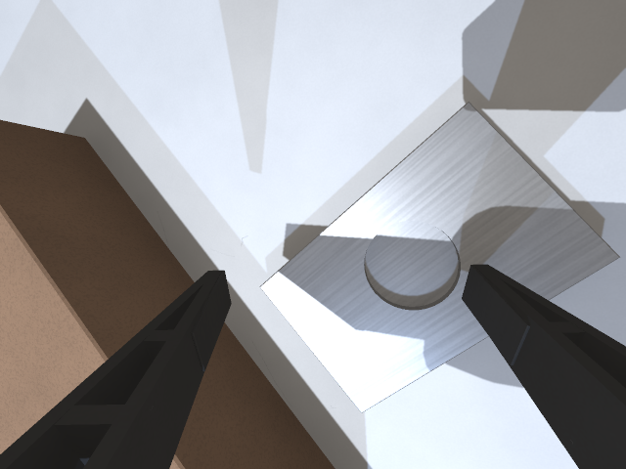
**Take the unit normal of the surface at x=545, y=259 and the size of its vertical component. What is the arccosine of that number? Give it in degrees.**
0

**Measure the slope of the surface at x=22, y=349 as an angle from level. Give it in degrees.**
0

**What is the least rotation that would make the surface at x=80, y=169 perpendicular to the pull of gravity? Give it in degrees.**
90

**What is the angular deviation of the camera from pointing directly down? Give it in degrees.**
17

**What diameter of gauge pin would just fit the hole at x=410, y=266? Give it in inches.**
1.4

